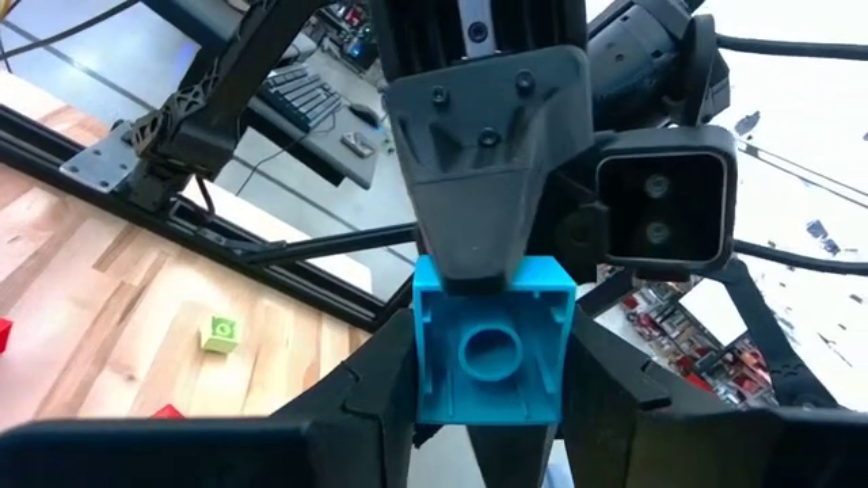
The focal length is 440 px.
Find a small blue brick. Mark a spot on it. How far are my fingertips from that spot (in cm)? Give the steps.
Where the fingertips would meet: pixel (478, 325), depth ≈ 11.0 cm
Small blue brick: pixel (490, 338), depth ≈ 9.4 cm
Ahead = object depth − fingertip depth = 9.4 − 11.0 = -1.6 cm
Right of the fingertips ≈ 0.1 cm
Down from the fingertips ≈ 0.0 cm
Straight-line distance = √(ahead² + right² + down²) = √((-1.6)² + 0.1² + 0.0²) = 1.6 cm
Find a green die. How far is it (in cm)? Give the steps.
Pixel: (221, 332)
Opposite edges: (201, 331), (239, 338)
Span in the image = √((239 − 201)² + (338 − 331)²) = 39 px
Real span ≈ 3.9 cm
Distance = focal length × real span ÷ span in the image = 440 × 3.9 ÷ 39 = 44.0 cm
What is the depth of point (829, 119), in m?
2.778
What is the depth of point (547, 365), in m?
0.092
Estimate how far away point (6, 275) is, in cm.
37.7
